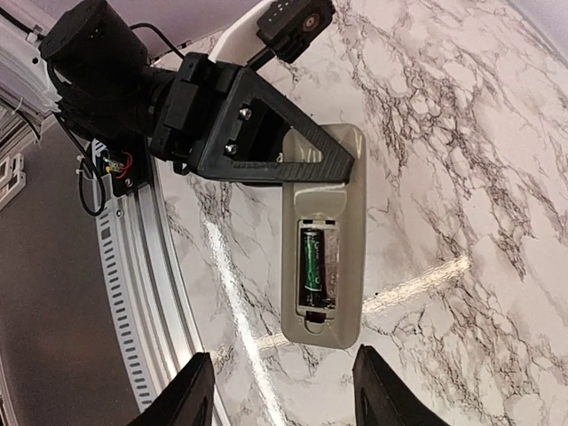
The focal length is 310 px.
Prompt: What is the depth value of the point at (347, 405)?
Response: 28.2 cm

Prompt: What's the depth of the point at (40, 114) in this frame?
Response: 51.4 cm

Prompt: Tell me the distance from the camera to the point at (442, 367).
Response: 27.1 cm

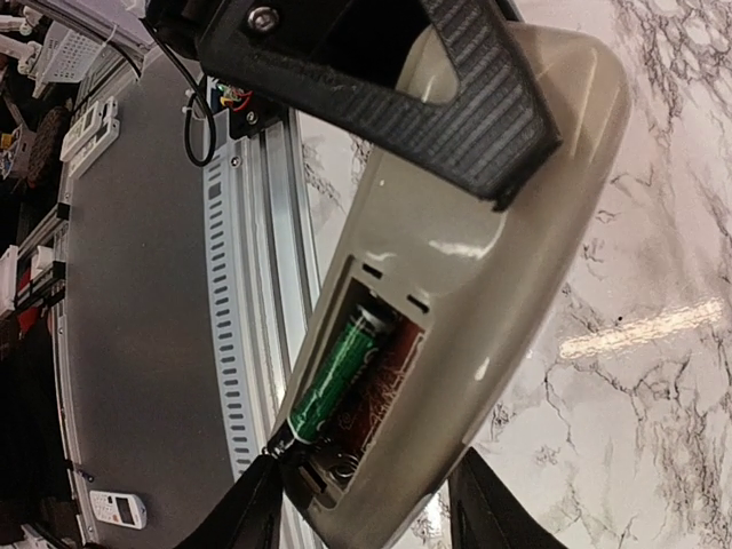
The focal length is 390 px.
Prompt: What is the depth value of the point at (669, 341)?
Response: 19.2 cm

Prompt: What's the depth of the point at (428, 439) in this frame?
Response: 6.9 cm

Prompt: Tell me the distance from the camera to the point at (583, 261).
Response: 22.6 cm

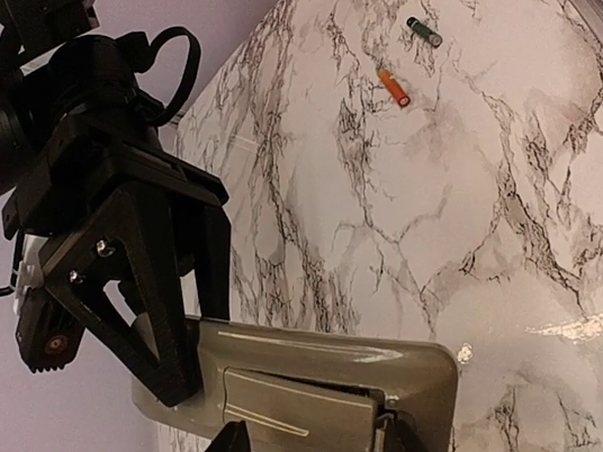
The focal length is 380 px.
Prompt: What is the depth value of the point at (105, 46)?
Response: 18.0 cm

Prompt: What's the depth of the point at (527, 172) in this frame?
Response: 19.0 cm

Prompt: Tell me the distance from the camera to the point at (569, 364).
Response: 14.7 cm

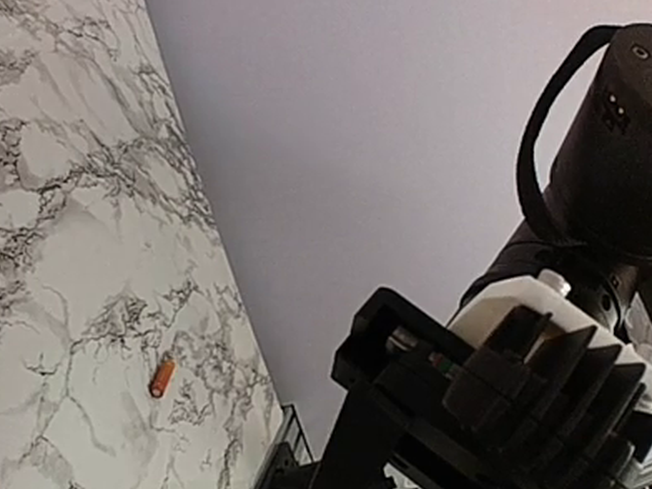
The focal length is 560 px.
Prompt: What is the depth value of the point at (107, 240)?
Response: 42.1 cm

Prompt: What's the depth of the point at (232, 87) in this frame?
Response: 78.5 cm

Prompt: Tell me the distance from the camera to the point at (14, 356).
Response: 26.3 cm

